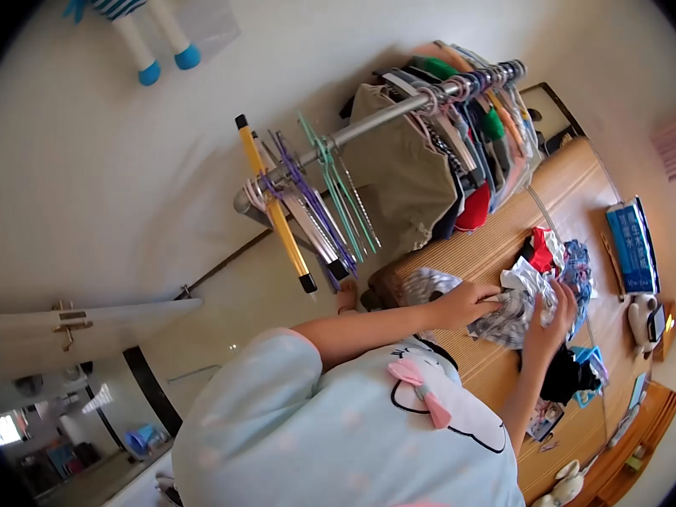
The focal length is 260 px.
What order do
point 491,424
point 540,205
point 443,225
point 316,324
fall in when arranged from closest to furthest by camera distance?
point 491,424, point 316,324, point 443,225, point 540,205

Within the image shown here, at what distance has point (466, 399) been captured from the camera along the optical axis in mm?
230

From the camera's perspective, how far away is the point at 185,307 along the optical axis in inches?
47.26

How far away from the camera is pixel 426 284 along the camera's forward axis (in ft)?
2.107

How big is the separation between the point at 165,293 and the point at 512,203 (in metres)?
1.715

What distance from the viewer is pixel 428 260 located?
0.861 meters

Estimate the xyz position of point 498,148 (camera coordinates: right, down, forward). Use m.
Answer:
(0.386, -0.258, 0.502)

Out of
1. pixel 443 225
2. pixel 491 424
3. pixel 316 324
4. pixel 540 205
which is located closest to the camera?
pixel 491 424

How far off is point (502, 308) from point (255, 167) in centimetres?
51.5

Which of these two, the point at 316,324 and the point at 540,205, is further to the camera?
the point at 540,205

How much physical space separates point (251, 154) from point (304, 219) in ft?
0.573

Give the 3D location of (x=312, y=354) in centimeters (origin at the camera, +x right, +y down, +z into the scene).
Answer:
(-2.9, 11.4, 27.9)

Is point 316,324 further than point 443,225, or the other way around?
point 443,225

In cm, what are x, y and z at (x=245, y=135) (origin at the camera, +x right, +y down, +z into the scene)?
(-18.7, -23.5, 45.8)

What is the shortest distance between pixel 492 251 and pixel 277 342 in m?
0.842

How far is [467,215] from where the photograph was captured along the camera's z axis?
63.2 centimetres

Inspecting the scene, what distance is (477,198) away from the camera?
58.6cm

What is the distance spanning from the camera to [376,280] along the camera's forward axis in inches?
37.19

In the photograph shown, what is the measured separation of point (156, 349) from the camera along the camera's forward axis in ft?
4.601

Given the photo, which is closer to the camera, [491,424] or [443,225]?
[491,424]

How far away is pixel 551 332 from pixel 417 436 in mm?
258

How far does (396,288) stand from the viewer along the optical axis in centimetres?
85.0

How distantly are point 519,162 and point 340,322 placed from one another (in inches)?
22.30
